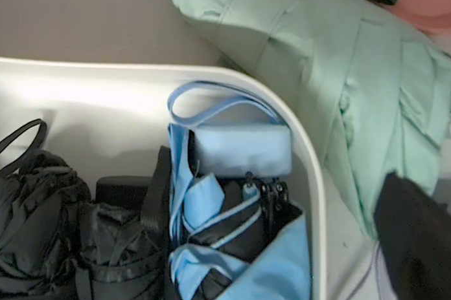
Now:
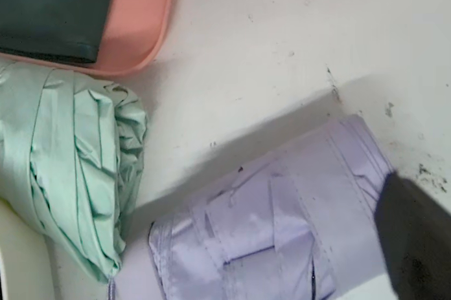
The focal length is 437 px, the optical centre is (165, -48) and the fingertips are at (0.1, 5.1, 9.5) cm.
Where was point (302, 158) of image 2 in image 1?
out of view
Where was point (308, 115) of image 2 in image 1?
out of view
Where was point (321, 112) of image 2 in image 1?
out of view
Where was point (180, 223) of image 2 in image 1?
out of view
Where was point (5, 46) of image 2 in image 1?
out of view
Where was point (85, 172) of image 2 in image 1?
[406, 131]
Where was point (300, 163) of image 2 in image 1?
out of view
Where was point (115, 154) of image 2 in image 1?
[444, 127]
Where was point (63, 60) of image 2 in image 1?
out of view
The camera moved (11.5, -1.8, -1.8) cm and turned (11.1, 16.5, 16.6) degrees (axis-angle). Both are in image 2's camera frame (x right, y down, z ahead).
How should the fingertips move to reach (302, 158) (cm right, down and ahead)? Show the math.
In image 1: out of view, so can't triangulate
Depth by eye ~ 23.0 cm
Right of the camera ~ 7.2 cm
Down from the camera ~ 10.1 cm
Offset = (right, down, depth) - fingertips = (7.2, 10.1, 23.0) - (0.1, 5.1, 9.5) = (7.1, 5.0, 13.5) cm
Would the fingertips close on that exact spot? no
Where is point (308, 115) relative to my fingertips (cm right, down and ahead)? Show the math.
In image 1: out of view, so can't triangulate
Depth by eye ~ 27.3 cm
Right of the camera ~ 8.9 cm
Down from the camera ~ 9.5 cm
Offset = (right, down, depth) - fingertips = (8.9, 9.5, 27.3) - (0.1, 5.1, 9.5) = (8.8, 4.4, 17.8) cm
Would the fingertips close on that exact spot? no
